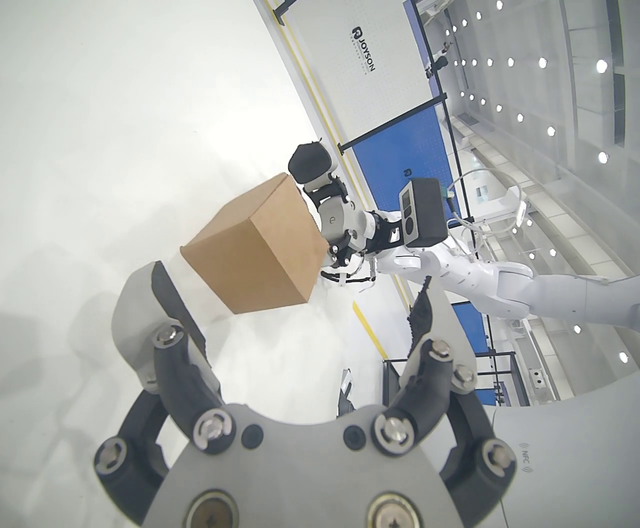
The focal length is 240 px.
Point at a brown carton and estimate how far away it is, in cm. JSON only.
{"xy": [261, 252], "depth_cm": 17.0}
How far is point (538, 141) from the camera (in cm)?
493.9
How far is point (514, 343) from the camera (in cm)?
485.7
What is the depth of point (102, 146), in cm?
15.8
